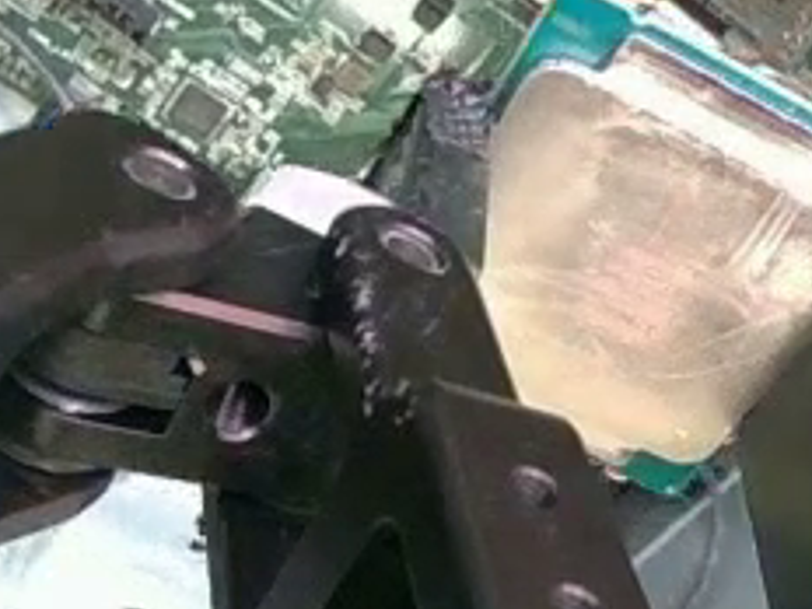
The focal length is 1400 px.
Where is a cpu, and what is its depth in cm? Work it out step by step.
Position in the image: (645, 232)
Edge pixels: (489, 145), (802, 338)
Span in the image = sqrt((802 - 489)^2 + (338 - 145)^2) = 368 px
Actual span ≈ 3.9 cm
Depth = focal length * actual span / span in the image = 1400 * 3.9 / 368 = 14.8 cm
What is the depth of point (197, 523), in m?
0.28
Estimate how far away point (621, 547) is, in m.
0.09
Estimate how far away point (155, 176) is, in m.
0.10
